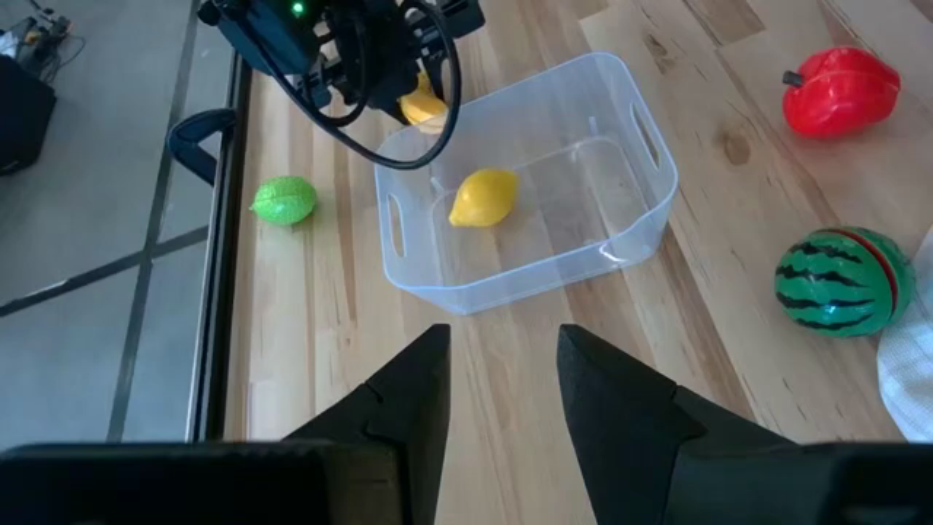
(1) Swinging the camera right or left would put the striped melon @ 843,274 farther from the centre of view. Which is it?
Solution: Left
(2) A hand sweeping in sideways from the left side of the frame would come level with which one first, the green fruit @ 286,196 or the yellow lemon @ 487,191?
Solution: The green fruit
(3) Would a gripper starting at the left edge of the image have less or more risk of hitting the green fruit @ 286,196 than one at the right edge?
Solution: More
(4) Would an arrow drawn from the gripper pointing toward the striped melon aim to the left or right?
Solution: Right
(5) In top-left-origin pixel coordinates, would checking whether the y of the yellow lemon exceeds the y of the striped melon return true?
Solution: No
